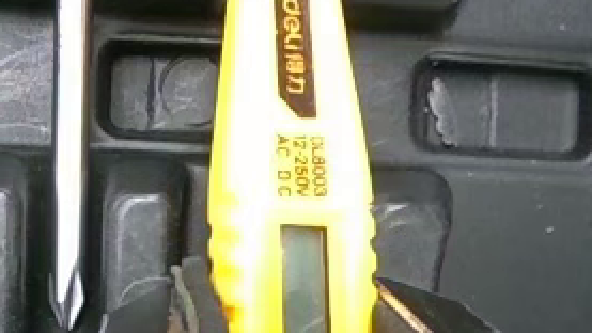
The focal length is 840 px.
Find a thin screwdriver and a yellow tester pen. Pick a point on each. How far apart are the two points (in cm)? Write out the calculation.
Thin screwdriver: pixel (71, 39), depth ≈ 10.7 cm
Yellow tester pen: pixel (289, 124), depth ≈ 9.4 cm
Difference across the image ≈ 3.0 cm
Depth difference = 10.7 - 9.4 = 1.3 cm
Straight-line distance = √(difference across the image² + depth difference²) = √(3.0² + 1.3²) = 3.3 cm
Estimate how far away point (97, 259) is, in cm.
10.7
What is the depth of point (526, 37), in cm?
12.0
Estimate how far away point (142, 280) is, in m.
0.11
